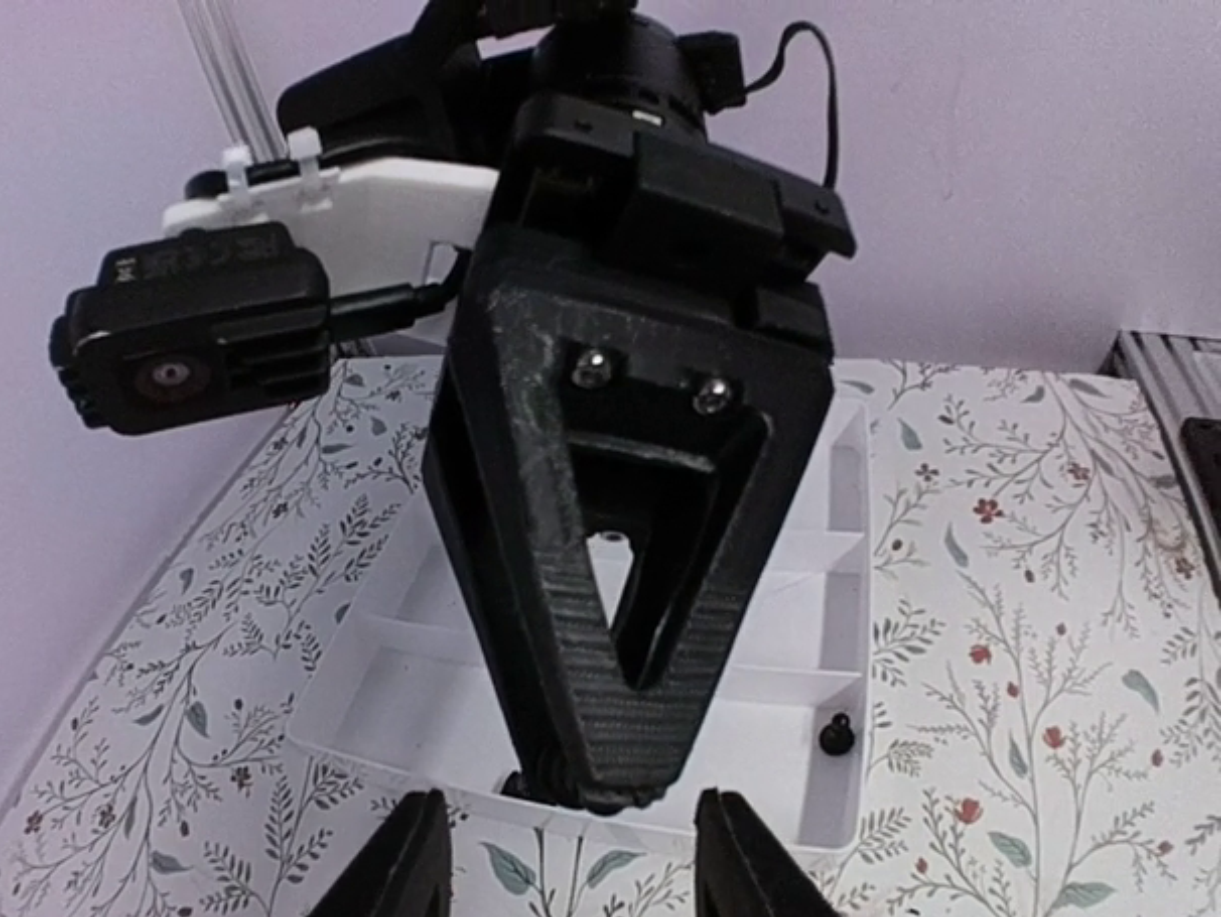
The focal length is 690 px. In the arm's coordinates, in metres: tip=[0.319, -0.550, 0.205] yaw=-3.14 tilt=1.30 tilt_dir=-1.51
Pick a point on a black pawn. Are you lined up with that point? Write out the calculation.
Black pawn: pixel (839, 740)
Going straight down, the gripper lands at: (572, 821)
Gap right in the image ≈ 0.078 m
Gap up in the image ≈ 0.090 m
Image right, in the arm's axes = (cos(yaw), sin(yaw)) = (cos(-3.14), sin(-3.14)) = (-1.000, -0.002)
Image up, in the arm's axes = (-sin(yaw), cos(yaw)) = (0.002, -1.000)
Move = gap right × image right + gap up × image up = 0.078 × (-1.000, -0.002) + 0.090 × (0.002, -1.000) = (-0.078, -0.090) m
New position = tip + move = (0.319, -0.550) + (-0.078, -0.090) = (0.241, -0.640) m
Length of the move = √((-0.078)² + (-0.090)²) = 0.119 m
Lined up (within 0.02 m)? 0.119 ≥ 0.02, so no
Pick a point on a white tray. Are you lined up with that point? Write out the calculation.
White tray: pixel (399, 706)
Going straight down, the gripper lands at: (572, 821)
Gap right in the image ≈ -0.136 m
Gap up in the image ≈ 0.139 m
Image right, in the arm's axes = (cos(yaw), sin(yaw)) = (cos(-3.14), sin(-3.14)) = (-1.000, -0.002)
Image up, in the arm's axes = (-sin(yaw), cos(yaw)) = (0.002, -1.000)
Move = gap right × image right + gap up × image up = -0.136 × (-1.000, -0.002) + 0.139 × (0.002, -1.000) = (0.136, -0.139) m
New position = tip + move = (0.319, -0.550) + (0.136, -0.139) = (0.455, -0.689) m
Length of the move = √(0.136² + (-0.139)²) = 0.194 m
Lined up (within 0.02 m)? 0.194 ≥ 0.02, so no
